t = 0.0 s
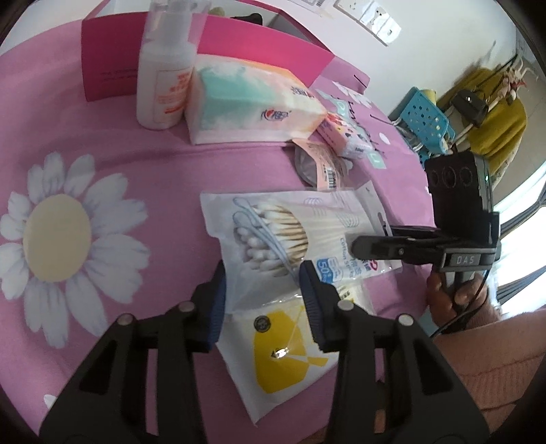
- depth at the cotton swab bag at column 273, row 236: 127 mm.
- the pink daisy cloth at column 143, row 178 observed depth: 129 mm.
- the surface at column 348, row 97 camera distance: 408 mm.
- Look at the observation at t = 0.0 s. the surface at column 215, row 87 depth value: 123 mm.
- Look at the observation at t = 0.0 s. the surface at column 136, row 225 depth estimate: 114 mm.
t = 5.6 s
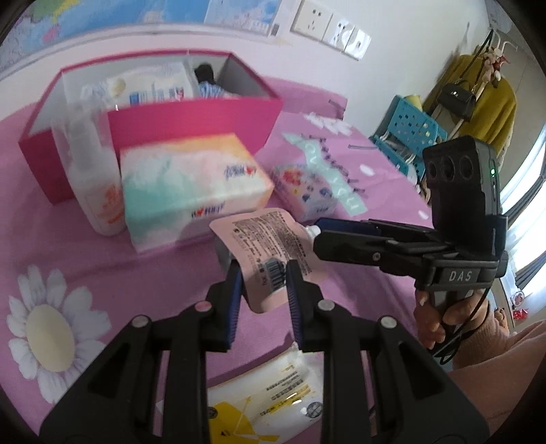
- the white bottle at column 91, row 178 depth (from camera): 108 mm.
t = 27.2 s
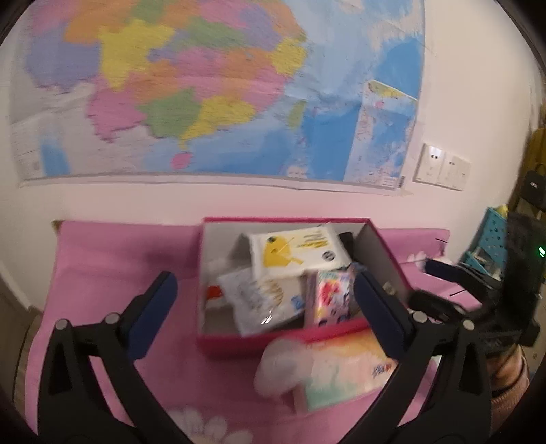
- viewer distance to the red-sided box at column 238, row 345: 185 mm.
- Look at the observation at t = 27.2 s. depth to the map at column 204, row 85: 241 mm.
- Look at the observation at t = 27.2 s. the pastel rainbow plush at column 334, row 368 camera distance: 175 mm.
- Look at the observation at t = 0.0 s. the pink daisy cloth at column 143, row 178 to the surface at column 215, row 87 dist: 80 mm.
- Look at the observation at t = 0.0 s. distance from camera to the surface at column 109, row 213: 108 mm.
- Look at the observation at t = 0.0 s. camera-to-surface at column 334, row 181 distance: 201 mm.
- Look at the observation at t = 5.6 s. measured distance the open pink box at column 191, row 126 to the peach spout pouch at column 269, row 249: 138 mm.
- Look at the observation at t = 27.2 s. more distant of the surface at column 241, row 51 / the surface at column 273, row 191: The surface at column 273, row 191.
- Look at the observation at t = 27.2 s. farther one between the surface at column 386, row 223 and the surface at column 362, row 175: The surface at column 386, row 223.
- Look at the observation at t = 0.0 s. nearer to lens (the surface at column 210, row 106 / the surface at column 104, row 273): The surface at column 104, row 273.
